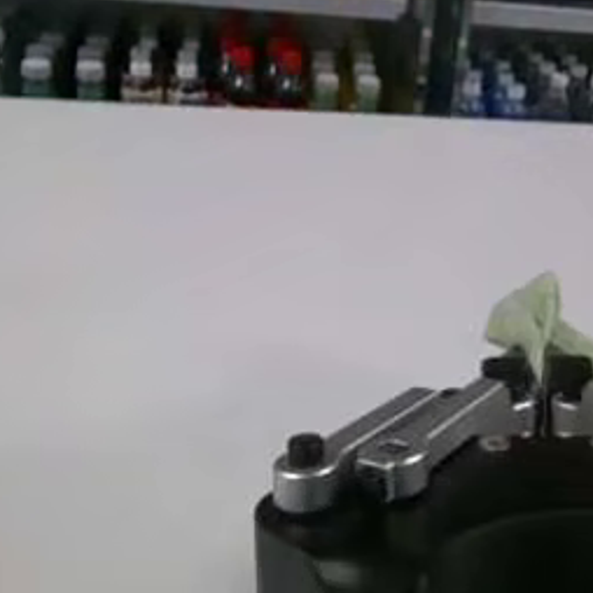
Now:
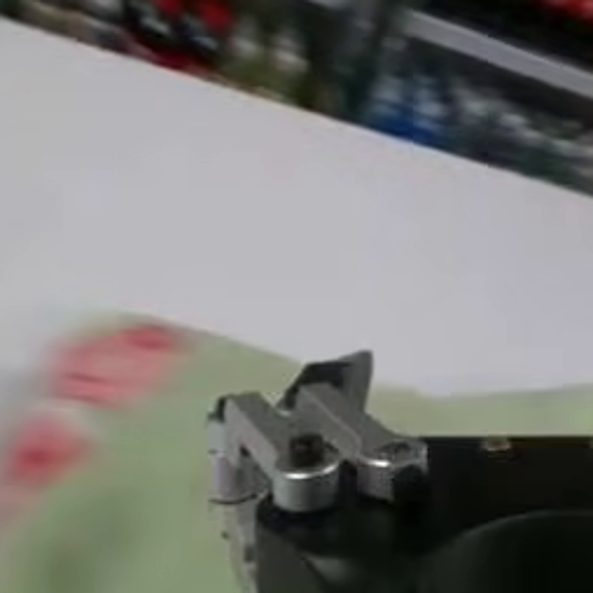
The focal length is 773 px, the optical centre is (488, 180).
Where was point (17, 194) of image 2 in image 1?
[127, 260]
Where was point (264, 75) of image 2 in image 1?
[346, 103]
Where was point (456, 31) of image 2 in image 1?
[522, 9]
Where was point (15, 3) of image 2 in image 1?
[114, 96]
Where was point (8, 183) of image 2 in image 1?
[117, 251]
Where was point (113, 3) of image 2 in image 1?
[193, 72]
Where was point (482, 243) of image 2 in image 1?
[585, 205]
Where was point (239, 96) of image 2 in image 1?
[316, 121]
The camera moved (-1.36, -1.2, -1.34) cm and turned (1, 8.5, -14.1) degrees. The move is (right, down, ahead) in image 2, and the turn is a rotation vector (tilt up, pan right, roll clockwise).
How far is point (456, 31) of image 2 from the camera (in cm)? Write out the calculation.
Same point in image 1: (522, 9)
Lens distortion: small
Without the rotation = (522, 9) rotated by (-1, -8.5, 14.1) degrees = (447, 22)
Parallax in x = 447 − 456 = -9 px, too small to triangulate
Depth by eye ≈ 131.1 cm
